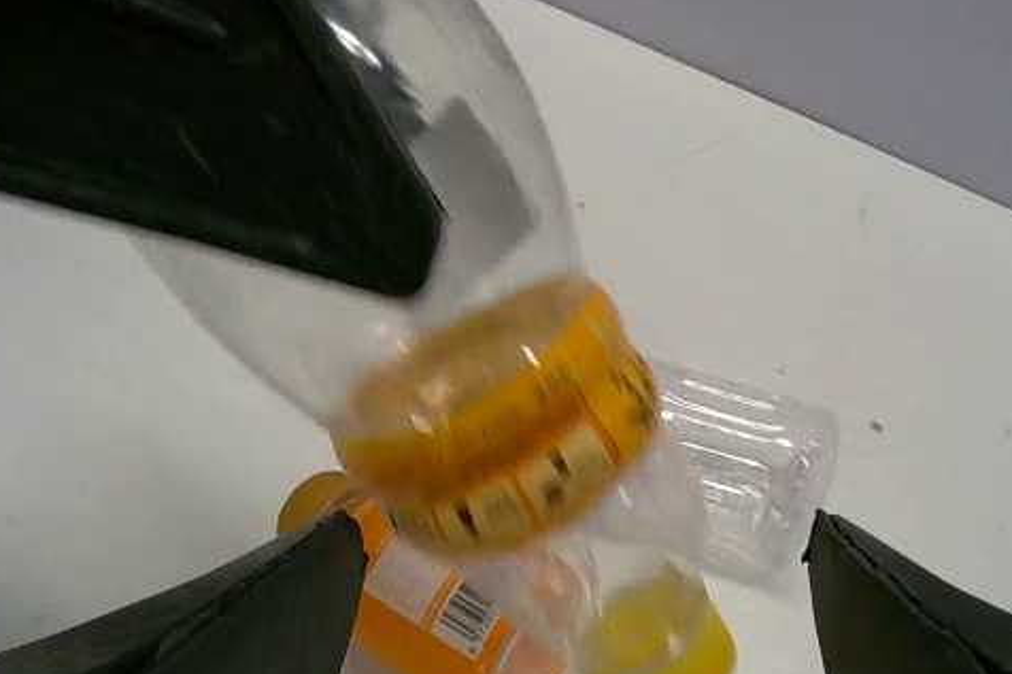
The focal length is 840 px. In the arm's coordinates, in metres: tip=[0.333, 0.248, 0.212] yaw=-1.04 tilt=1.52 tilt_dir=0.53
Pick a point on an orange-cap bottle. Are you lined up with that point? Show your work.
Orange-cap bottle: pixel (441, 632)
Going straight down, the gripper lands at: (582, 542)
Offset right in the image ≈ -0.036 m
Offset up in the image ≈ 0.033 m (as if seen from straight overhead; perspective puts the point's pixel below the landing spot)
Image right, in the arm's axes = (cos(yaw), sin(yaw)) = (cos(-1.04), sin(-1.04)) = (0.506, -0.862)
Image up, in the arm's axes = (-sin(yaw), cos(yaw)) = (0.862, 0.506)
Move = offset right × image right + offset up × image up = -0.036 × (0.506, -0.862) + 0.033 × (0.862, 0.506) = (0.010, 0.048) m
Goal = tip + move = (0.333, 0.248) + (0.010, 0.048) = (0.343, 0.296) m
Distance to move = √(0.010² + 0.048²) = 0.049 m
Lined up (within 0.02 m)? 0.049 ≥ 0.02, so no
